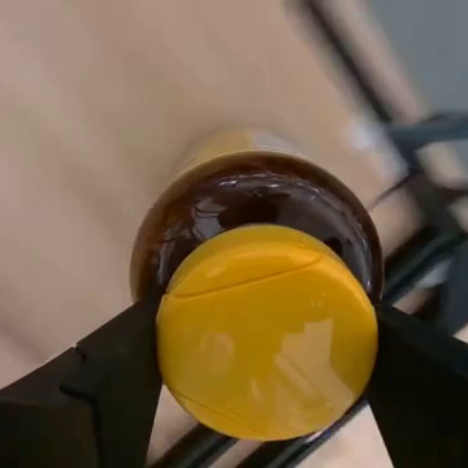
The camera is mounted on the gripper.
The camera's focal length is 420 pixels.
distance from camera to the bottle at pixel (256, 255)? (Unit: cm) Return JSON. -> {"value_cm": 8}
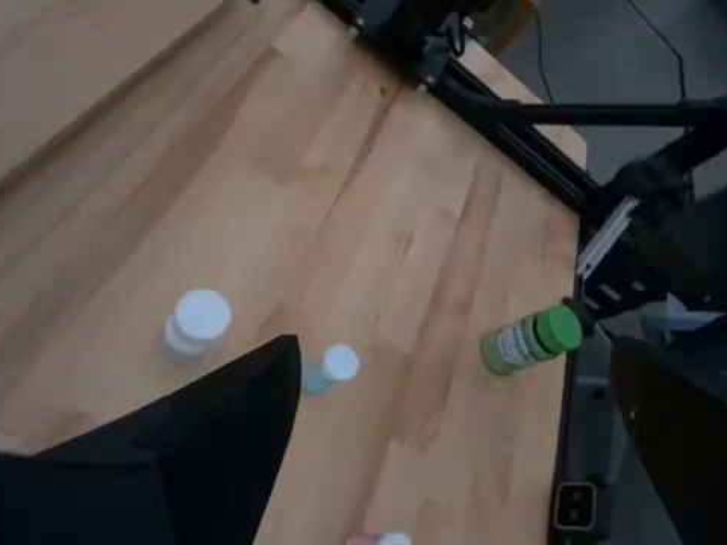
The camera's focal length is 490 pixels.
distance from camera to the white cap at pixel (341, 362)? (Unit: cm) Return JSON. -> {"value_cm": 35}
